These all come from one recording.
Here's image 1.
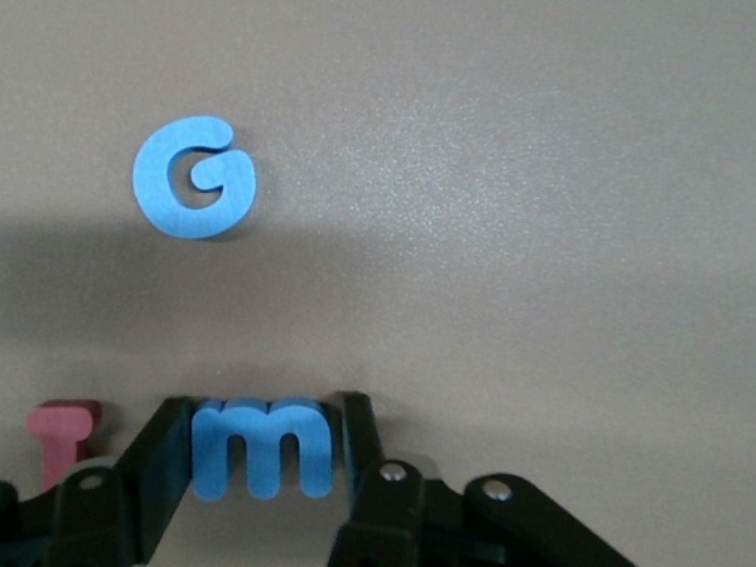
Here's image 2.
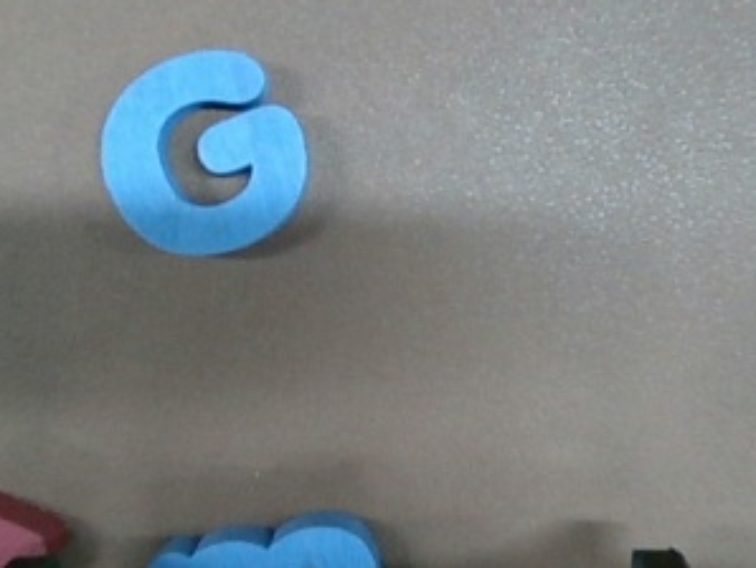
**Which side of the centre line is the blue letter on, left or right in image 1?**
left

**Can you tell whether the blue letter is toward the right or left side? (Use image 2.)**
left

